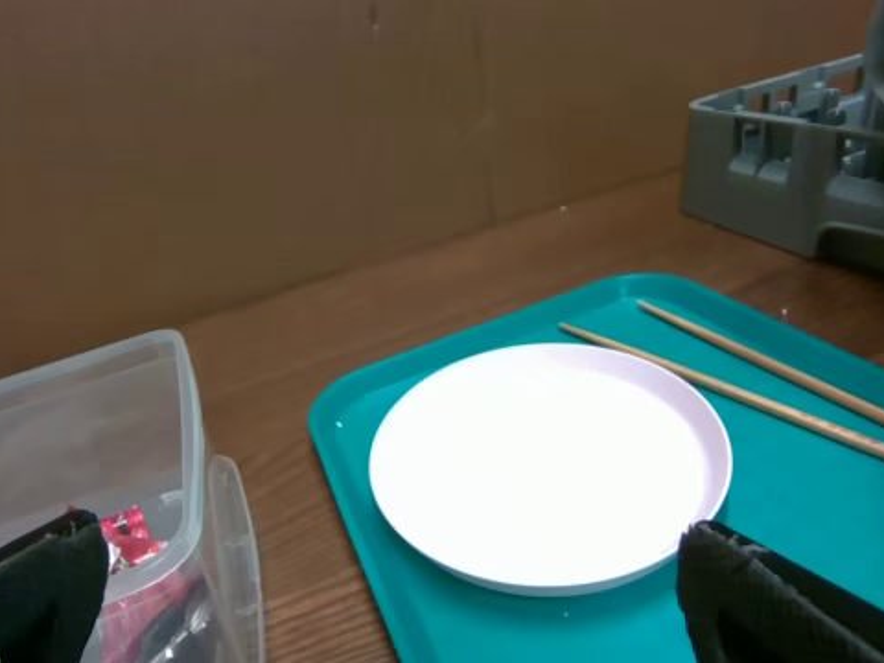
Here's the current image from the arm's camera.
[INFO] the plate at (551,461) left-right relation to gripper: right
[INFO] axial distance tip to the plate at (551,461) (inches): 7.7
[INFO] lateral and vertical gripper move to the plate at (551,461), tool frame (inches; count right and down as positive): [3.4, 5.4]
